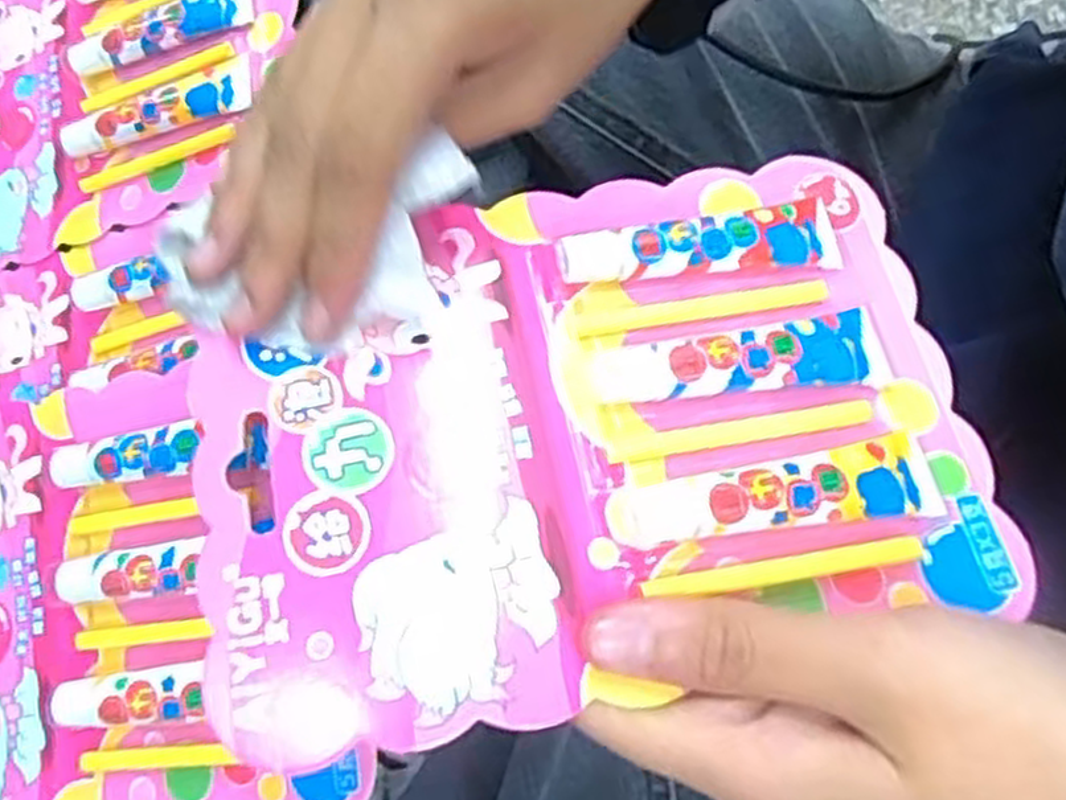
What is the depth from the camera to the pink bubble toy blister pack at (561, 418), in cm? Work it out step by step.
Edge pixels: (196, 577), (1038, 577)
Actual size across the view ≈ 20.3 cm
Size in pixels = 1038 - 196 = 842 px
Focal length ≈ 980 px
Depth = focal length × actual size / size in pixels = 980 × 20.3 / 842 = 23.6 cm
